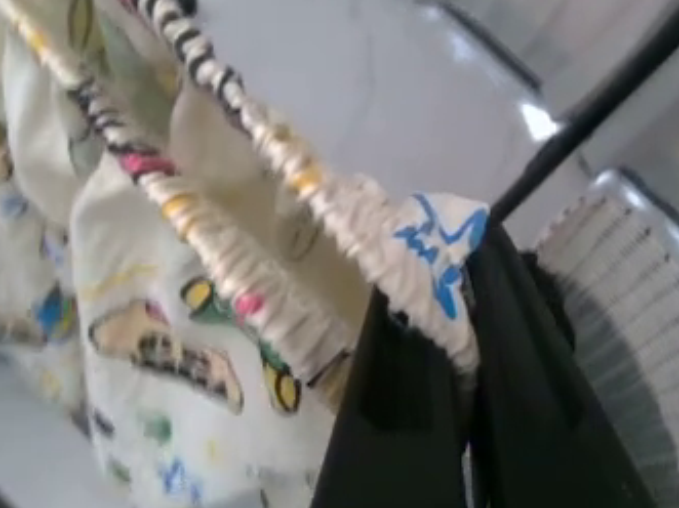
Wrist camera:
- How far back from the lens is point (581,93)? Measure in m.
- 1.40 m
- Judging from the image, how far is point (321,60) from point (341,15)? Measure in m.
- 0.15 m
- Which object lies further away from the lens, point (321,60) or point (610,99)?
- point (321,60)
- Guess how far point (616,353) is from the lens. Measure in m.
- 0.91 m
- Can you tell if point (661,171) is closer to the camera than point (608,271)? Return a boolean.
- false
- How far is point (341,15) from me, looking through this camera? Measure in m.
- 1.45 m
